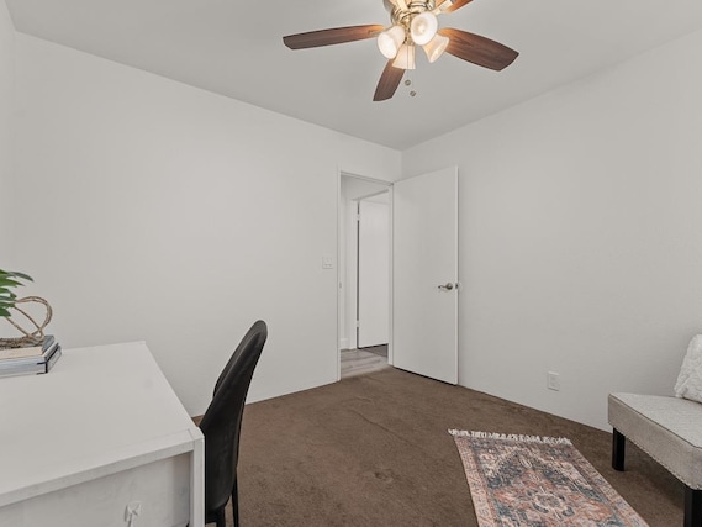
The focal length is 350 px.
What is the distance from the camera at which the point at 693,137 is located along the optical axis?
6.89ft

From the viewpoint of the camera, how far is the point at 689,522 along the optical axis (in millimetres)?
1439

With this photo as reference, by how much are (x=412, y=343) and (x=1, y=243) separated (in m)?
3.23

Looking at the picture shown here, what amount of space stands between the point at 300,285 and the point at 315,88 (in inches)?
63.4

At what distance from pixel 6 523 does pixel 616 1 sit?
285cm

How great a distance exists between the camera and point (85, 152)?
219 cm

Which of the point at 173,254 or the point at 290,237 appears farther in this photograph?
the point at 290,237

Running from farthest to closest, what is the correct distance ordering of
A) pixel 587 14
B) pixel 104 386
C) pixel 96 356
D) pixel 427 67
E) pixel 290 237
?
pixel 290 237
pixel 427 67
pixel 587 14
pixel 96 356
pixel 104 386

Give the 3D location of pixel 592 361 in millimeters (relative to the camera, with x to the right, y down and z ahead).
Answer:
(1669, 674, 2493)

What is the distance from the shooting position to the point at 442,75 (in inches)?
97.3

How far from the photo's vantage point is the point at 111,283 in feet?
7.44

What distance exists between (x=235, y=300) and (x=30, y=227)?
1319 millimetres

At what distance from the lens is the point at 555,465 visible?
197 centimetres

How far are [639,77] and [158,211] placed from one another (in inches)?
129

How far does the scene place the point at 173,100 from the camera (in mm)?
2521

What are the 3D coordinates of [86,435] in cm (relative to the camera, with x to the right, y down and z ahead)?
(-57, 37, 76)

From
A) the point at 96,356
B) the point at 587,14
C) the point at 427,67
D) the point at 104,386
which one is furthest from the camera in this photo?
the point at 427,67

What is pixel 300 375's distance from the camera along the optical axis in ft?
10.4

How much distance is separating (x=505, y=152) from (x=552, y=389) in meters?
1.92

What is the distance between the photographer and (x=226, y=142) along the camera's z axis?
2.77 metres

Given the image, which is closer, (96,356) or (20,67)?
(96,356)

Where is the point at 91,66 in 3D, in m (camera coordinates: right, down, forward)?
(-1.65, -1.25, 2.21)
